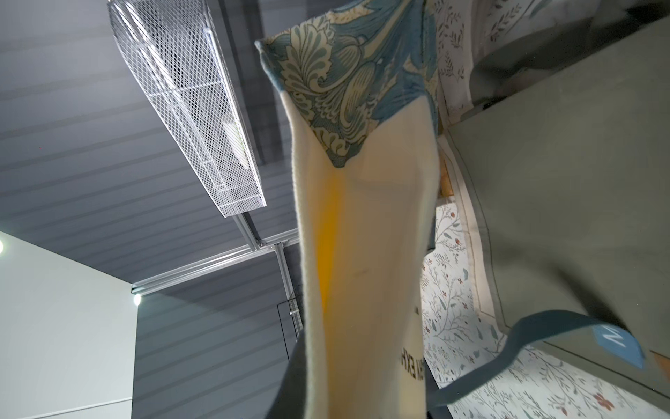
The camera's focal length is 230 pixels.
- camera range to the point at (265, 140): 59.9 cm.
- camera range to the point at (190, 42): 29.8 cm.
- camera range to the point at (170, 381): 79.1 cm.
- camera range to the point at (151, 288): 90.4 cm.
